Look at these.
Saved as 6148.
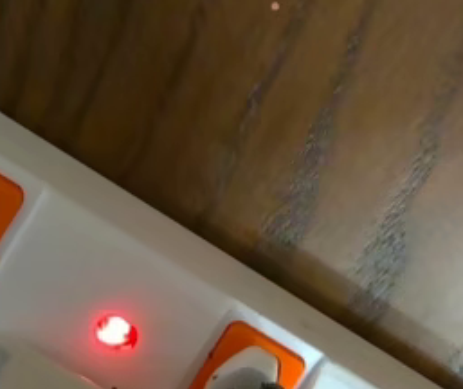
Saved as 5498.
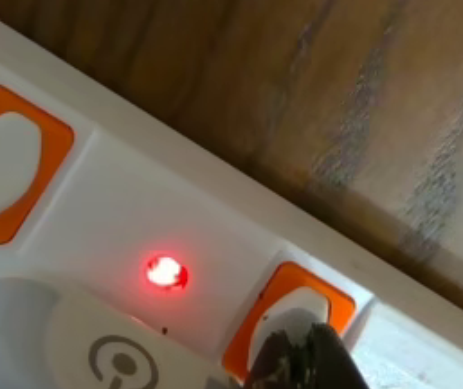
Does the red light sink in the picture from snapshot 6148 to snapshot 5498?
no
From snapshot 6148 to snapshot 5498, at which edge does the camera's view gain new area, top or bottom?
bottom
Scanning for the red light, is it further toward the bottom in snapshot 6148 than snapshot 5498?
yes
